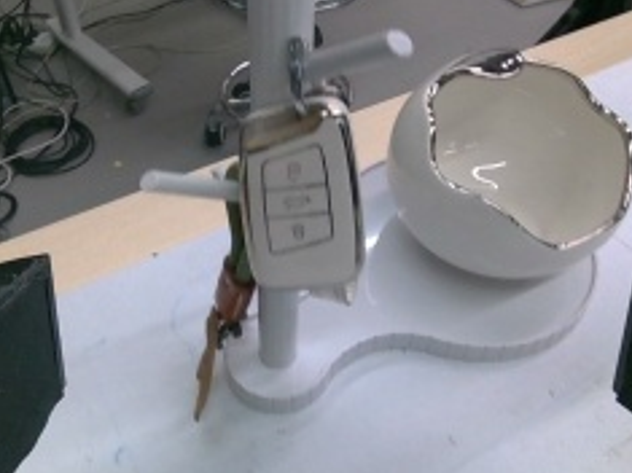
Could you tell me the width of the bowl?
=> Approx. 0.123 m.
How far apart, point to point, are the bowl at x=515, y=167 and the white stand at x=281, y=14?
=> Approx. 0.256 m.
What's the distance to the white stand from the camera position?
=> Approx. 0.163 m.
